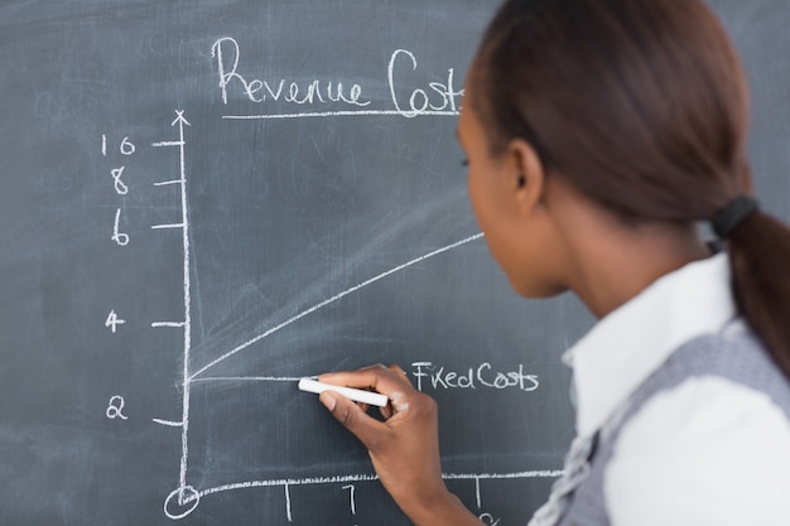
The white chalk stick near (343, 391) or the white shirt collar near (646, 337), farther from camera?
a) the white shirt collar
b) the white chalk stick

b

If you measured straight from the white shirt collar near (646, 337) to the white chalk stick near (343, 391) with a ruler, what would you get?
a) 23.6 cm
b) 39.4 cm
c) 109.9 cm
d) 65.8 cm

b

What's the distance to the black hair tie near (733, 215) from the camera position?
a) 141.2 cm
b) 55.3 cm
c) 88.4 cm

c

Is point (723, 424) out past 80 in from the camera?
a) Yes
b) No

b

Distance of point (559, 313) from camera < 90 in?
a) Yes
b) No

a

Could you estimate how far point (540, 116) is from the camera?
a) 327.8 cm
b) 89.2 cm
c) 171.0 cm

b

